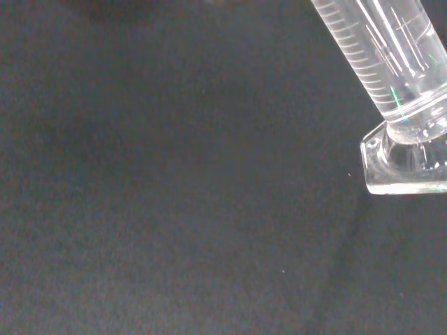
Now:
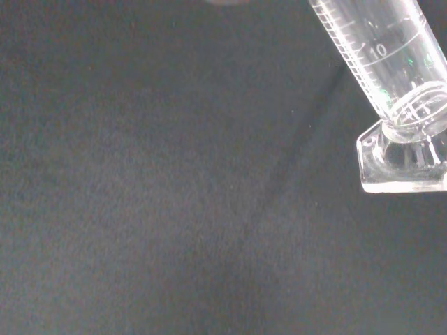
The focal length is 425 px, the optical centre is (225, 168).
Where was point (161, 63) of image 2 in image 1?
[192, 132]
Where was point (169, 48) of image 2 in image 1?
[199, 116]
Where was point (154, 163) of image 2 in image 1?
[187, 242]
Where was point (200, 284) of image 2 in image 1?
out of view
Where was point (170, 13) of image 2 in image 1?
[199, 82]
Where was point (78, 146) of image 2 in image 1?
[105, 225]
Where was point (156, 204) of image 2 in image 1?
[191, 294]
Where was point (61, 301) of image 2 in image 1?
out of view
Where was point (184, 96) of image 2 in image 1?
[218, 164]
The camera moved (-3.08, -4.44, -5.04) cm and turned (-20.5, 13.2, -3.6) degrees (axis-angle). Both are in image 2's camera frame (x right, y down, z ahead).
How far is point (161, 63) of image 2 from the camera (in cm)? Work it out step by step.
Same point in image 1: (192, 132)
Lens distortion: small
With the camera's turn undone = (192, 132) rotated by (20.5, -13.2, 3.6) degrees = (88, -46)
Disparity in y = -46 - 63 = -109 px
Pixels from centre = -46 - 168 = -214 px
Depth = (focal length * move down - pixels from centre * move ahead) / disparity = (425 * (-4.44) - (-214) * (-5.04)) / (-109) = (-1887 - 1078.56) / (-109) = -2965.56 / (-109) = 27.2 cm
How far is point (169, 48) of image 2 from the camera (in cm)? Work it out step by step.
Same point in image 1: (199, 116)
Lens distortion: small
With the camera's turn undone = (199, 116) rotated by (20.5, -13.2, 3.6) degrees = (96, -65)
Disparity in y = -65 - 48 = -113 px
Pixels from centre = -65 - 168 = -233 px
Depth = (focal length * move down - pixels from centre * move ahead) / disparity = (425 * (-4.44) - (-233) * (-5.04)) / (-113) = (-1887 - 1174.32) / (-113) = -3061.32 / (-113) = 27.1 cm
